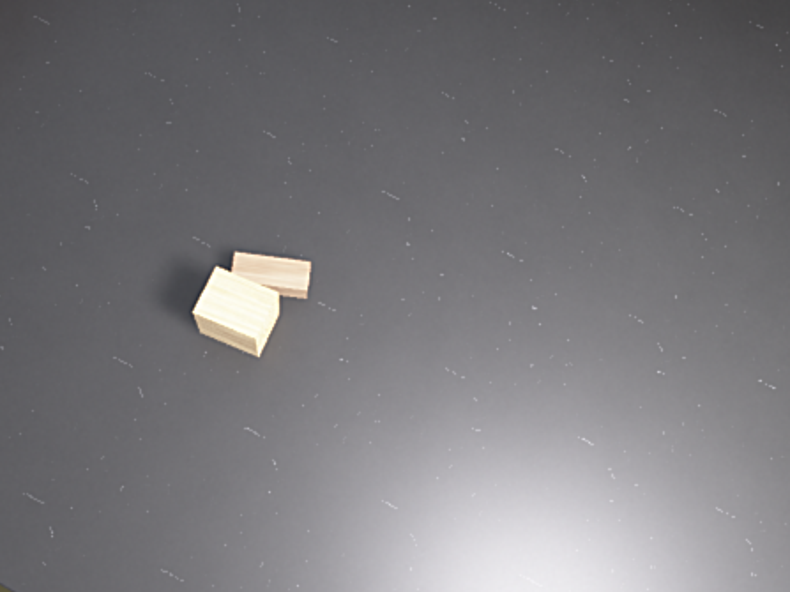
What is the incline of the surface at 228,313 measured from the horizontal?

1°

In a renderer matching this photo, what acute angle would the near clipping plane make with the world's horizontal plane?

23°

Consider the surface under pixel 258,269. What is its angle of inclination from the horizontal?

0°

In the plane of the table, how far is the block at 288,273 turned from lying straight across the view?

5°

